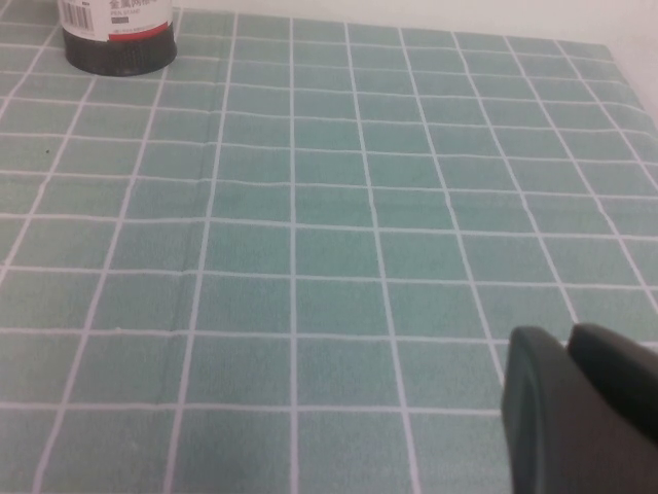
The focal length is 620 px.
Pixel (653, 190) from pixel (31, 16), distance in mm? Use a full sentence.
The actual distance between pixel (653, 190) and pixel (31, 16) is close to 493 millimetres.

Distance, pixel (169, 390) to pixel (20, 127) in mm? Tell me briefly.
The distance of pixel (169, 390) from pixel (20, 127) is about 230 millimetres.

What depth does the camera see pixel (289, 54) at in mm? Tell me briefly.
The range from the camera to pixel (289, 54) is 511 millimetres.

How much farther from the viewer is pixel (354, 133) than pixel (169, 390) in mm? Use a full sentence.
In this image, pixel (354, 133) is behind pixel (169, 390) by roughly 169 millimetres.

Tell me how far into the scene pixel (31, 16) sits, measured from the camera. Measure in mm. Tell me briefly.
The distance from the camera to pixel (31, 16) is 509 millimetres.

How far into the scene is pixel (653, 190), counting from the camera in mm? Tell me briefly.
The image puts pixel (653, 190) at a depth of 423 millimetres.

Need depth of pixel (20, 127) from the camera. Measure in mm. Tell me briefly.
Along the camera's viewing axis, pixel (20, 127) is 398 millimetres out.

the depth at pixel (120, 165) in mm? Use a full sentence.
The distance between the camera and pixel (120, 165) comes out to 380 millimetres.

